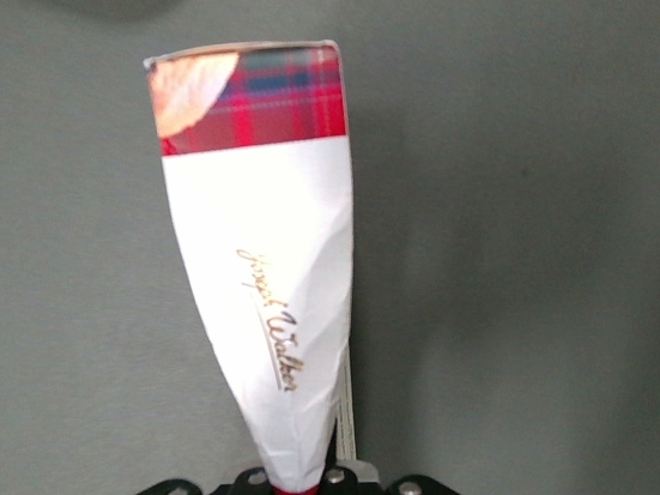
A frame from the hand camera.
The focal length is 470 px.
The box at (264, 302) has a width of 3.3cm.
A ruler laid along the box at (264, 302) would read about 9.8cm.
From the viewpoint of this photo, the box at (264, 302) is 9.6cm away.
